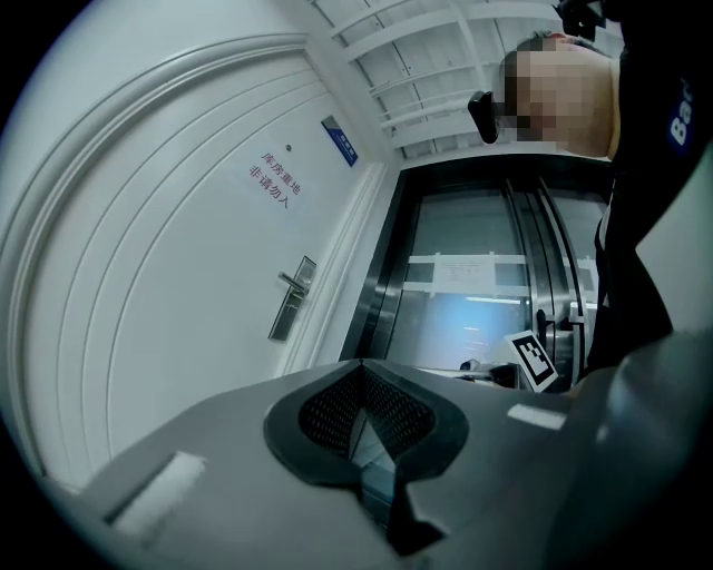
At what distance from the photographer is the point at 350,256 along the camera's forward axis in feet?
2.636

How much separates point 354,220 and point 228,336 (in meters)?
0.736

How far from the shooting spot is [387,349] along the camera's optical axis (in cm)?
84.3

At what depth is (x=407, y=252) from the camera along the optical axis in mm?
1077

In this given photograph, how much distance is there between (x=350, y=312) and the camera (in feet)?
2.823

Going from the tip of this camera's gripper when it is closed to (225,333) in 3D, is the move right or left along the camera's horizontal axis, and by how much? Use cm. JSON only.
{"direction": "left", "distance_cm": 39.7}

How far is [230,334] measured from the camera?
0.419m

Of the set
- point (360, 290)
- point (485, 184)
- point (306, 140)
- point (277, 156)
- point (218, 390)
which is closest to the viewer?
point (218, 390)

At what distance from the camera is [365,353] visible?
33.53 inches

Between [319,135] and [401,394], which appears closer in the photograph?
[401,394]

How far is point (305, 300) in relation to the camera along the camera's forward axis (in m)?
0.648

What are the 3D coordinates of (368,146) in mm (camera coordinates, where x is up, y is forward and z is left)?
(899, 918, -66)

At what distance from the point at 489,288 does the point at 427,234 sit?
0.542m

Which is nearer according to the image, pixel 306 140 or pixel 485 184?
pixel 306 140

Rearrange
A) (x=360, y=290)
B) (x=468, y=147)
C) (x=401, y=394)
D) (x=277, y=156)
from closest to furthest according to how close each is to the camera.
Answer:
(x=401, y=394)
(x=277, y=156)
(x=360, y=290)
(x=468, y=147)

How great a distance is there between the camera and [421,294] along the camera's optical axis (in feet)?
2.944

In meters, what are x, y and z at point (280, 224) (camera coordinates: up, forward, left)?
(0.209, 0.542, 0.274)

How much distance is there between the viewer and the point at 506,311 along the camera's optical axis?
63.2cm

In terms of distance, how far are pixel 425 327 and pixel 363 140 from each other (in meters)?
1.185

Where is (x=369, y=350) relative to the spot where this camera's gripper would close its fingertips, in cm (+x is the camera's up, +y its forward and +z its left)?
(-31.2, 76.9, -5.4)

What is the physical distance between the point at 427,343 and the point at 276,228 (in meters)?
0.821

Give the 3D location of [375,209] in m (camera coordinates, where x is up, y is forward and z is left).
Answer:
(0.475, 1.026, -0.115)

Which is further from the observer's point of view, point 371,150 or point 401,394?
point 371,150

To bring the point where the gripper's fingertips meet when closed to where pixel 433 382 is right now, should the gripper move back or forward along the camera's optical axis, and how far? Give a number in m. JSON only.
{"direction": "back", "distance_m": 0.035}

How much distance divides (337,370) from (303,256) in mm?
605

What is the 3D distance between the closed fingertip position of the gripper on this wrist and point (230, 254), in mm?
504

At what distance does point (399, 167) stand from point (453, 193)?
58.2 cm
